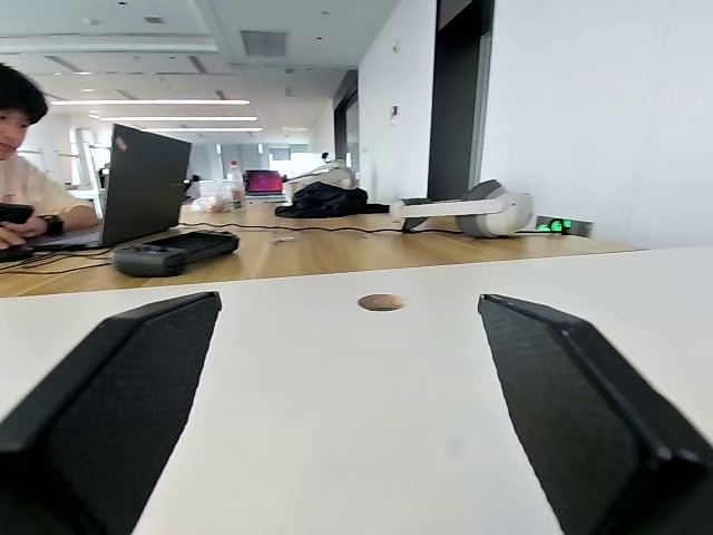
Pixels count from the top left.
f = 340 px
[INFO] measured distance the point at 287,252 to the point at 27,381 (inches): 16.0
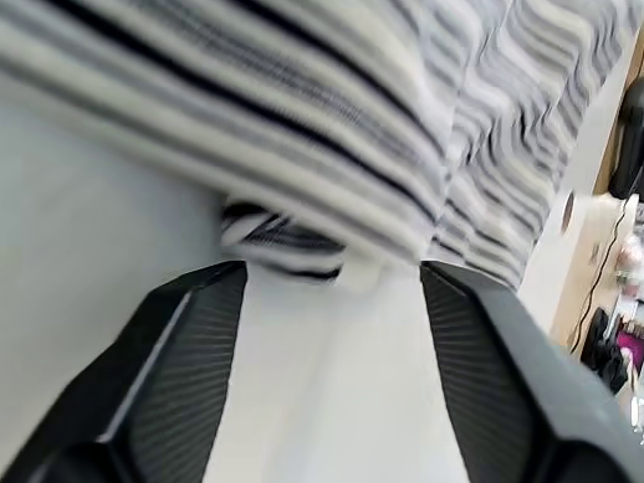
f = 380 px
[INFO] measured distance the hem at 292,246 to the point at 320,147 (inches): 1.0
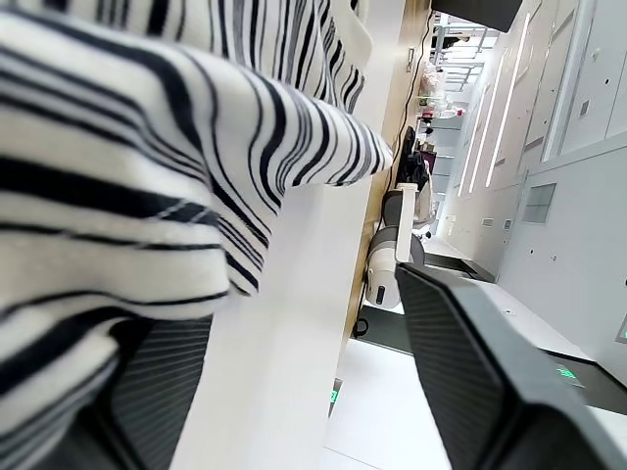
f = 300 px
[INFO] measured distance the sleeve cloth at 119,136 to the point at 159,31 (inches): 1.0
